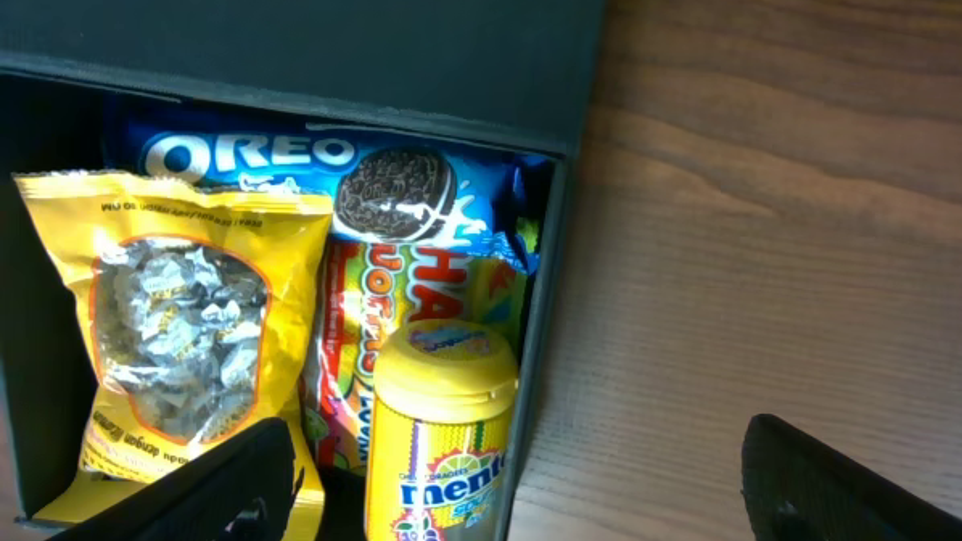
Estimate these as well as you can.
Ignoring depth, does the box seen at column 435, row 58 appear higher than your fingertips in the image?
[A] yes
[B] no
A
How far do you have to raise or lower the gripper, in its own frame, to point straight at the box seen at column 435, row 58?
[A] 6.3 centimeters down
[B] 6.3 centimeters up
B
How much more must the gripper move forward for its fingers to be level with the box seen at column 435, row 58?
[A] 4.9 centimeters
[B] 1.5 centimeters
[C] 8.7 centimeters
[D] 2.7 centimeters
C
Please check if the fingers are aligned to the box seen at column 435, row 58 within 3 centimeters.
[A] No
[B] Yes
A
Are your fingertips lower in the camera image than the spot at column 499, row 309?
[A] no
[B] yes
B
